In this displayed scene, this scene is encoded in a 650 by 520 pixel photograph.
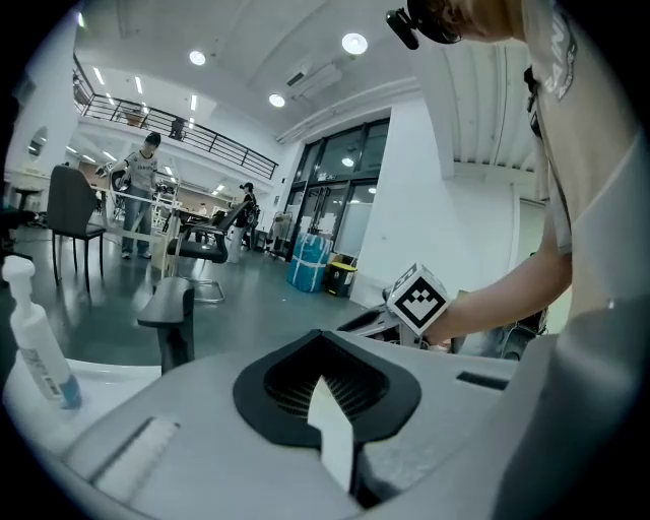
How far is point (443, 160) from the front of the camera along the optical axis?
1.62 meters

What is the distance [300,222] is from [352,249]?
212.4 cm

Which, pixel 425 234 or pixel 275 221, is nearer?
pixel 425 234

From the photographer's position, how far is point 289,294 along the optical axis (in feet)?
6.94

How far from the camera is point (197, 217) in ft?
7.20

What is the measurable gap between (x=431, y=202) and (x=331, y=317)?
7.562 feet

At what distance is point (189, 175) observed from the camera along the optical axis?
4.54 m

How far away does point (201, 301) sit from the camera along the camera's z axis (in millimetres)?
1122

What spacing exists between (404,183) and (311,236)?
1.92 m

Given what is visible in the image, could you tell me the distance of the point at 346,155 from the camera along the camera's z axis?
12.751 ft

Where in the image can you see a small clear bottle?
(36, 347)

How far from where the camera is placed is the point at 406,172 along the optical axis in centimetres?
237.8

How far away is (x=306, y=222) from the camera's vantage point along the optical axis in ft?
14.65

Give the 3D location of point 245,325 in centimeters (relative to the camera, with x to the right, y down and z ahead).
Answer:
(-61.6, 54.8, 107.2)

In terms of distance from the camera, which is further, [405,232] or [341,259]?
[341,259]

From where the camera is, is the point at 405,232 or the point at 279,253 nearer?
the point at 405,232

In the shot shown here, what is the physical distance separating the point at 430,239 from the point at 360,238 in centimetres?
147.7

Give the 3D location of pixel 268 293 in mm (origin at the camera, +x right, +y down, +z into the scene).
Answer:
(-712, 478, 1896)
